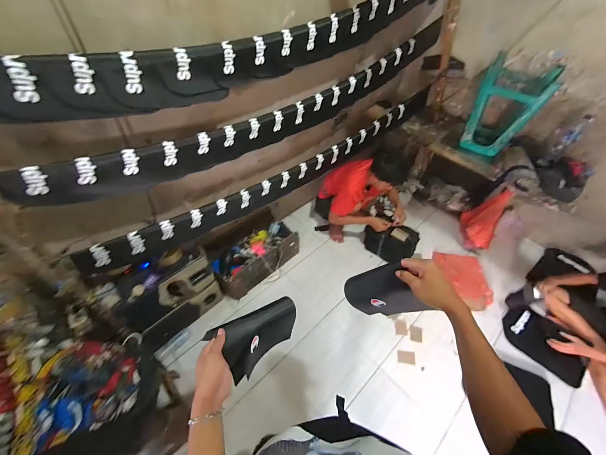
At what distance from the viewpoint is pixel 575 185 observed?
1.420 m

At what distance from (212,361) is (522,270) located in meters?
2.308

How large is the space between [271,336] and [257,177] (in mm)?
1218

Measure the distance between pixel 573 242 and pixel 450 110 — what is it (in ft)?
3.782

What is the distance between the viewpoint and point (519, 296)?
1.478 m

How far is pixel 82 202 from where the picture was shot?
0.995 metres

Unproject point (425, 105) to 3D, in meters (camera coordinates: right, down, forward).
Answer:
(0.870, -0.865, 1.872)

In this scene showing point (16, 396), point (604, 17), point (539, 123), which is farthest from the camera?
point (539, 123)

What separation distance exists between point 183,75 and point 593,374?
2232mm

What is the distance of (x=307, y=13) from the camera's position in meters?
1.221

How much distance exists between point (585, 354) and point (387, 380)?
99.1 centimetres

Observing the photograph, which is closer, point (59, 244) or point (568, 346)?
point (59, 244)

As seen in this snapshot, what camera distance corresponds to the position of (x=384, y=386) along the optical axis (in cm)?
133.2

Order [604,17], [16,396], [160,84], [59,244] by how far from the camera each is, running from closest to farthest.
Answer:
[16,396] → [160,84] → [59,244] → [604,17]

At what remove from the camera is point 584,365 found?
1.312m

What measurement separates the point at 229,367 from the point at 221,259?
1.138m

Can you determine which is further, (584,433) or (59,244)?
(584,433)

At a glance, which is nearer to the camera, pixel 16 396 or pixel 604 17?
pixel 16 396

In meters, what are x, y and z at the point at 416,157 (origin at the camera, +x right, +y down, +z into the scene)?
(0.949, -0.583, 2.204)

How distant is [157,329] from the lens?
1357mm

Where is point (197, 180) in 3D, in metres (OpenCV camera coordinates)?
(-0.556, -0.244, 1.380)

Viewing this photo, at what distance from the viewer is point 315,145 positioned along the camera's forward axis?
182.3 centimetres

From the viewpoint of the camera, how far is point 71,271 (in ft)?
3.121
